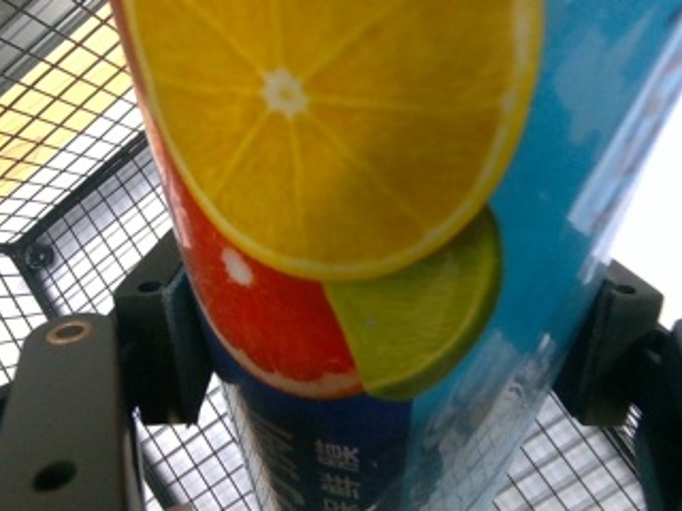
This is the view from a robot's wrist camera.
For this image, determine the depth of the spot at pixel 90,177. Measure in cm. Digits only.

24.4

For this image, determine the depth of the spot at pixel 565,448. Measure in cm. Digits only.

21.2

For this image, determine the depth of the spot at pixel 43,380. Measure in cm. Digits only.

6.3

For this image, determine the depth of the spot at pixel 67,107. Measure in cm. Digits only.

19.9

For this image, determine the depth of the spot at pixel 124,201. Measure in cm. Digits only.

24.3

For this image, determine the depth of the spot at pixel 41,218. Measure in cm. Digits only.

24.8

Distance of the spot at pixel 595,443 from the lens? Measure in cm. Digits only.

21.1

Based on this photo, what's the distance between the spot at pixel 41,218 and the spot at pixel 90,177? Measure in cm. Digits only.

3.6

